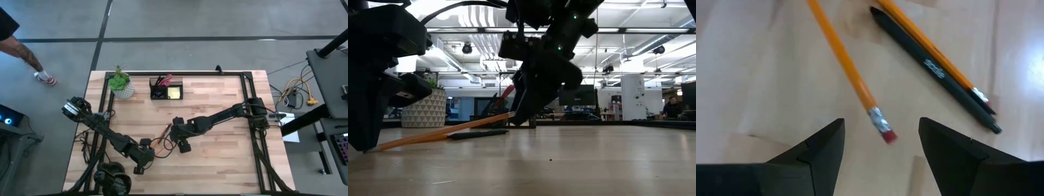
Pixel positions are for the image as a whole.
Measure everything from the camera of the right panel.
Which side would I find the black pen near (935, 70) on relative to my fingers, left or right?
Right.
Is the black pen near (935, 70) still farther away than 9 cm along the line the tool tip is pointing? (yes/no)
No.
